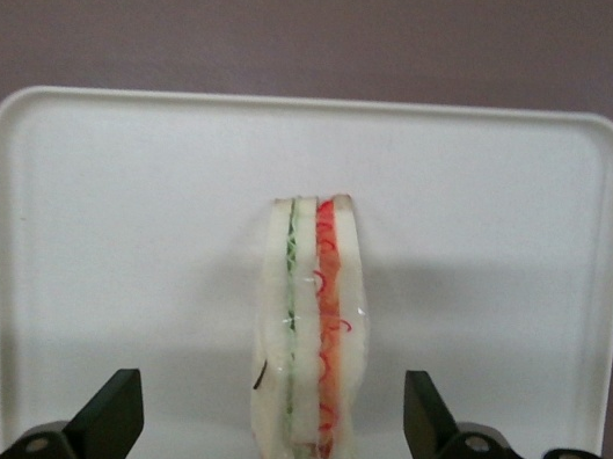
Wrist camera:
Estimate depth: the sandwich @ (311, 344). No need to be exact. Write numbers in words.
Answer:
Eight inches.
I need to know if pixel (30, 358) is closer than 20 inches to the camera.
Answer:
Yes.
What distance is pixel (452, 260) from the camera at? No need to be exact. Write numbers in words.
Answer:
Eleven inches.
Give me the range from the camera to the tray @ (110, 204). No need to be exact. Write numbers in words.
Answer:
Eleven inches.
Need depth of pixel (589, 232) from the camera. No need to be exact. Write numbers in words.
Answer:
Eleven inches.
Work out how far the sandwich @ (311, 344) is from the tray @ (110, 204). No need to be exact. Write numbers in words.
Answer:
Six inches.
